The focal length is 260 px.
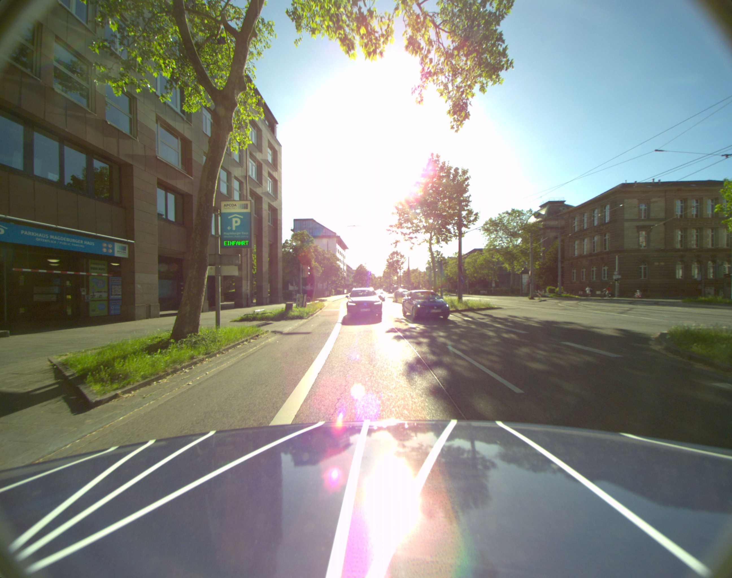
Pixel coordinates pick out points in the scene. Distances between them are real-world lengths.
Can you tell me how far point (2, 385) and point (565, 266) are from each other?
2557 inches

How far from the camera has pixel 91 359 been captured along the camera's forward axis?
5.62 metres

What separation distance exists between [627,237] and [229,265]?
54.9 metres

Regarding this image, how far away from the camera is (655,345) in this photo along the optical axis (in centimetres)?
676

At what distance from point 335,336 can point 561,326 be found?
8.91 m

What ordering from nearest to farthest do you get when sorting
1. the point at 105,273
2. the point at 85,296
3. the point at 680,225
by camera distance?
1. the point at 85,296
2. the point at 105,273
3. the point at 680,225

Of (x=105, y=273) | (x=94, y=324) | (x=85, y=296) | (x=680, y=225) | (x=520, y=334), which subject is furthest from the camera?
(x=680, y=225)

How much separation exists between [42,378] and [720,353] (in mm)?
12615

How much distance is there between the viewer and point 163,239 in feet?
45.9

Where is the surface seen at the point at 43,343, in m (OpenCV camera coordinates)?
(-9.72, 1.54, 7.71)

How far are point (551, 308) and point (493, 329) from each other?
10706 mm

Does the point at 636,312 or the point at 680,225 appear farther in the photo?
the point at 680,225

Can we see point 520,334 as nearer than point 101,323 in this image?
Yes

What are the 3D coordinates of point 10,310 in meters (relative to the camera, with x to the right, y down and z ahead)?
(-15.28, 0.78, 11.01)

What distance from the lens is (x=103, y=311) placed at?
1342 centimetres

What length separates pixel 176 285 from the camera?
59.6 ft

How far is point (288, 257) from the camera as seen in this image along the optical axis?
37815 mm

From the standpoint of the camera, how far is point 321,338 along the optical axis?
9140 millimetres

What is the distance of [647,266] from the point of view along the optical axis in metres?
39.5

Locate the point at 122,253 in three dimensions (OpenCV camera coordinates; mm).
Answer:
(-11114, -1739, 11658)

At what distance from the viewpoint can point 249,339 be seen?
8.31 m

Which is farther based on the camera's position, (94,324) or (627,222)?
(627,222)

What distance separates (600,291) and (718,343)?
143 ft
